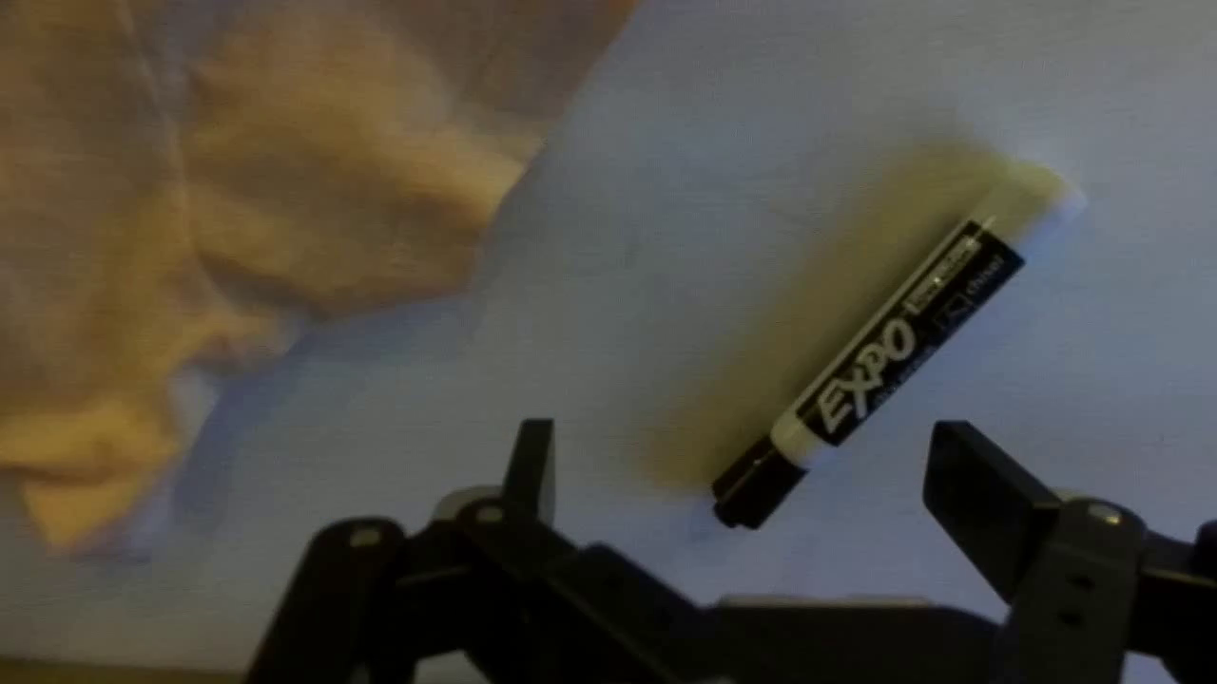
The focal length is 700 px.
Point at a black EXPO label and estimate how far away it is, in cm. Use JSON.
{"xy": [970, 269], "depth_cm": 16.6}
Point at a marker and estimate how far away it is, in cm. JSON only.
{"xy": [1033, 202], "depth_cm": 16.2}
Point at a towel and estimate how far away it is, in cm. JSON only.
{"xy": [268, 150], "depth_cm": 16.0}
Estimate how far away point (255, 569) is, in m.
0.23
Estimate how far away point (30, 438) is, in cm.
18.9
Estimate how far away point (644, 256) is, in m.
0.18
